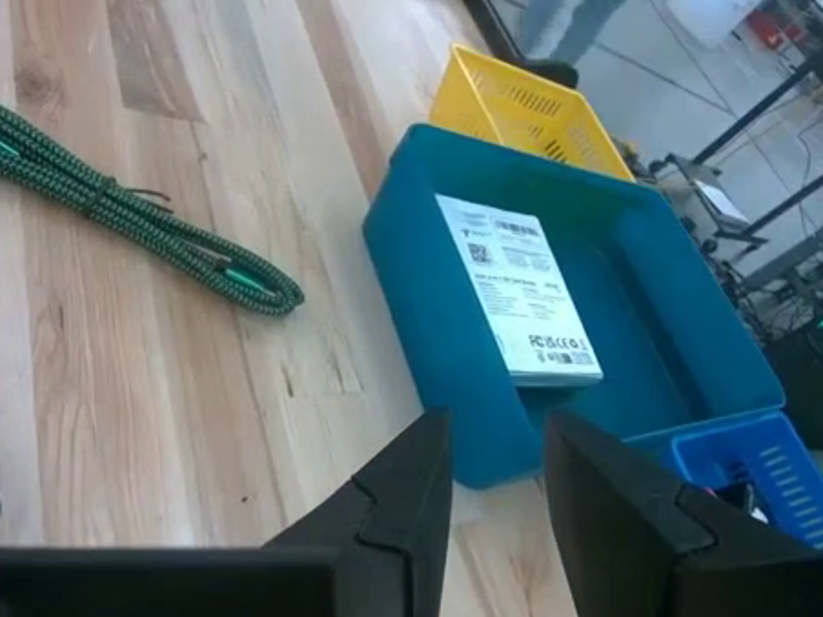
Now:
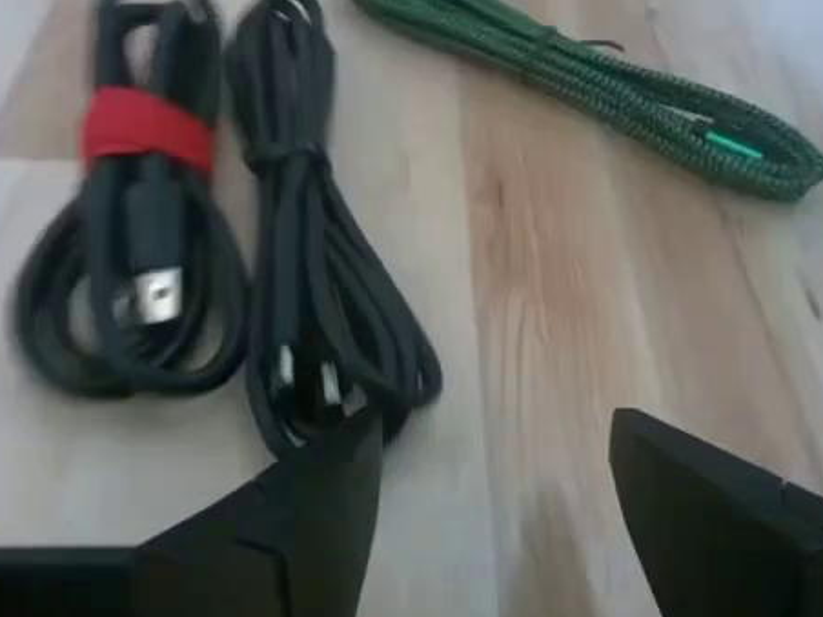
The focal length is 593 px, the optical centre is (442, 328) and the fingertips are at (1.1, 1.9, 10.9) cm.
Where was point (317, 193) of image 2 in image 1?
out of view
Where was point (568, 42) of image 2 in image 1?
[123, 192]
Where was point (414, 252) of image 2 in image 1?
out of view
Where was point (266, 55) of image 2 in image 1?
out of view
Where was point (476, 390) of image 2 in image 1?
[34, 473]
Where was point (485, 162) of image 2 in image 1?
[48, 286]
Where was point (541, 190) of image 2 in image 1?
[97, 310]
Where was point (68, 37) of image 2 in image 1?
out of view
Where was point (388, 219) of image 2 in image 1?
out of view
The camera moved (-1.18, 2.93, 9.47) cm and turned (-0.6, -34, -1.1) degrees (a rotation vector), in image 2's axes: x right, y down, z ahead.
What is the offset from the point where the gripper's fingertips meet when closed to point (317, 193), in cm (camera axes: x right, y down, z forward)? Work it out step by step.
In image 1: out of view, so can't triangulate
Depth by eye ≈ 13.8 cm
Right of the camera = (x − centre x) × depth ÷ focal length = (317 − 442) × 13.8 ÷ 593 = -2.9 cm
Down from the camera = (y − centre y) × depth ÷ focal length = (193 − 328) × 13.8 ÷ 593 = -3.1 cm
From the fingertips = (right, down, depth) − fingertips = (-2.9, -3.1, 13.8) − (1.1, 1.9, 10.9) = (-4.0, -5.0, 2.9) cm
Would the fingertips close on that exact spot? no
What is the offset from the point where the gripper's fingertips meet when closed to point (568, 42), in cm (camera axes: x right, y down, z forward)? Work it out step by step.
In image 1: (123, 192)
Lens distortion: small
Without the rotation = (123, 192) rotated by (0.6, 34, 1.1) degrees = (504, 199)
Shift in y = 199 − 42 = 157 px
Pixels from centre = 199 − 328 = -129 px
Depth = (focal length × move down − pixels from centre × move ahead) ÷ shift = (593 × 2.93 − (-129) × 9.47) ÷ 157 = (1737.49 − (-1221.63)) ÷ 157 = 2959.12 ÷ 157 = 18.8 cm
Right of the camera = (x − centre x) × depth ÷ focal length = (568 − 442) × 18.8 ÷ 593 = 4.0 cm
Down from the camera = (y − centre y) × depth ÷ focal length = (42 − 328) × 18.8 ÷ 593 = -9.1 cm
From the fingertips = (right, down, depth) − fingertips = (4.0, -9.1, 18.8) − (1.1, 1.9, 10.9) = (2.9, -11.0, 7.9) cm
Would the fingertips close on that exact spot? no
